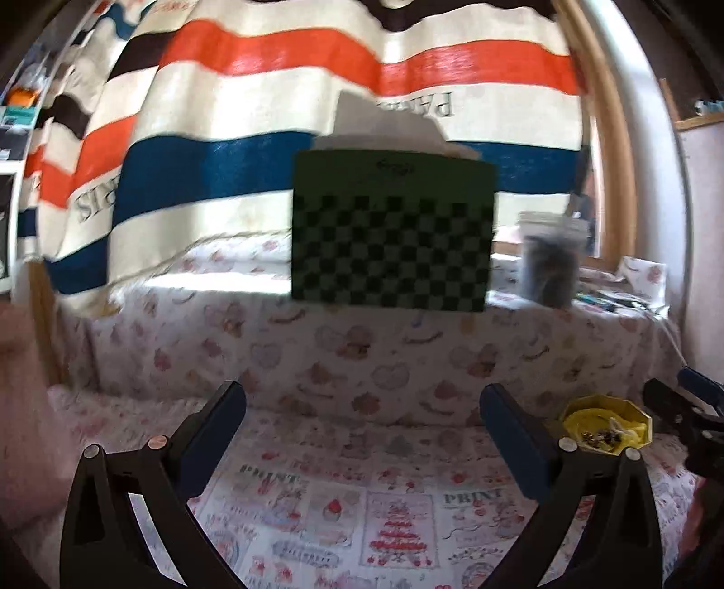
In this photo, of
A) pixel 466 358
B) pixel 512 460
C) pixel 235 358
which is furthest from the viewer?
pixel 235 358

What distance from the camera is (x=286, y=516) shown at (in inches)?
6.11

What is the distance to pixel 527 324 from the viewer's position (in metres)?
0.248

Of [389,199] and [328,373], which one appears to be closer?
[389,199]

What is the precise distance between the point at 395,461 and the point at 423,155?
26.9cm

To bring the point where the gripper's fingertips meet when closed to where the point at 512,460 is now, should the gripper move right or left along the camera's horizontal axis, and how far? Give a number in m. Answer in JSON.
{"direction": "right", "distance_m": 0.050}

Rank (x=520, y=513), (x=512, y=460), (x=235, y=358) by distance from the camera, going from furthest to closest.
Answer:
1. (x=235, y=358)
2. (x=520, y=513)
3. (x=512, y=460)

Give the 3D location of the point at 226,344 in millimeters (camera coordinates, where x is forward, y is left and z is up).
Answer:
(281, 148, -46)

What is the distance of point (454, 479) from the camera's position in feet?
0.665

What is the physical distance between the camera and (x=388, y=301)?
233 mm

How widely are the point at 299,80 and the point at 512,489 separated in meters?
0.444

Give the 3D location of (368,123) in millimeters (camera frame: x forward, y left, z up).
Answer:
(242, -8, 183)

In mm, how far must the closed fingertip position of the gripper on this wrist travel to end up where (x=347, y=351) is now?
140

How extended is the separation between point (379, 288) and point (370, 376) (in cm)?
9.6

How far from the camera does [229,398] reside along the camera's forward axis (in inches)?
3.57

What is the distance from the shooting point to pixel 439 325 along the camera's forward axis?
0.840 ft

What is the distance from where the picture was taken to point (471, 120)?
261mm

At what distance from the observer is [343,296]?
9.25 inches

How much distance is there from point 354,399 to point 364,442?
48 mm

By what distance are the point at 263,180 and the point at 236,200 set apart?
0.034 m

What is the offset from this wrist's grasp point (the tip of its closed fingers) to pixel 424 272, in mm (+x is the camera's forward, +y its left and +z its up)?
(93, -53, 59)

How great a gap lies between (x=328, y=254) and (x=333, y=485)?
193mm

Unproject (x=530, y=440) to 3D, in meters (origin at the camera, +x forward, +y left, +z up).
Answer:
(0.064, -0.051, -0.041)

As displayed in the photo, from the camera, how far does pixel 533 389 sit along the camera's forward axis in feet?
0.862

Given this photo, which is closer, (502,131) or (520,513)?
(520,513)

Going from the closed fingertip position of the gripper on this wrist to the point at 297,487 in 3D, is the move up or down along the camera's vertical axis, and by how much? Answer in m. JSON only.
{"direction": "down", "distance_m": 0.116}
